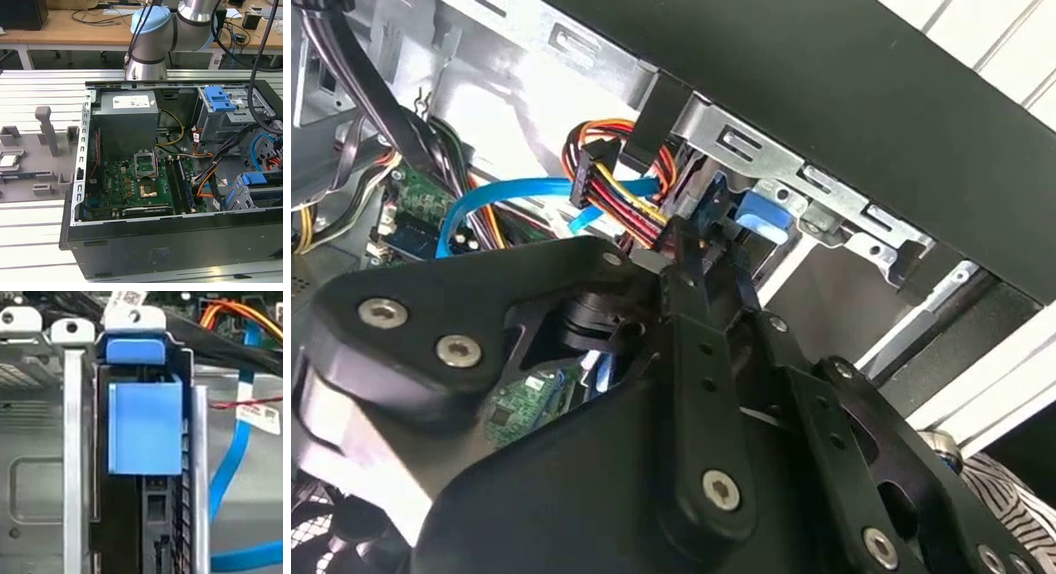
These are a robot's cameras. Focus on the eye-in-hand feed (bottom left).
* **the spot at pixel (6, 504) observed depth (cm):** 31.2
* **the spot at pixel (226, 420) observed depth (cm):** 31.8
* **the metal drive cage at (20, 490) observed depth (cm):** 31.3
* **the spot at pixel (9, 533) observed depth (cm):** 31.2
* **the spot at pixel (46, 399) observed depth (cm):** 31.3
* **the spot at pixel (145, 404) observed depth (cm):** 16.1
